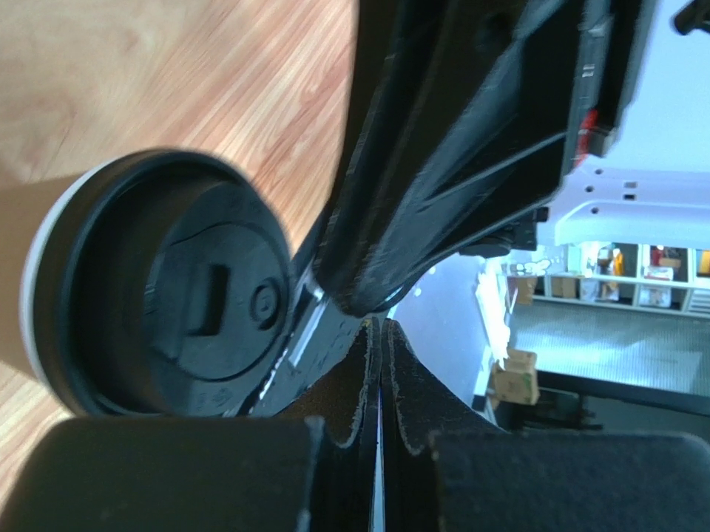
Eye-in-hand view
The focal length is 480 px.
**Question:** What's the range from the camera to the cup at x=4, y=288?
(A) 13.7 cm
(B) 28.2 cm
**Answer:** A

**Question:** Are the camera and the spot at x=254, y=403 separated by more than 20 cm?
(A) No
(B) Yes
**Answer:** B

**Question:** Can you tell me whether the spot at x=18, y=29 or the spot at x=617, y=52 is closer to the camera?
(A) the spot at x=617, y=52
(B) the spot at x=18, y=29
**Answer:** A

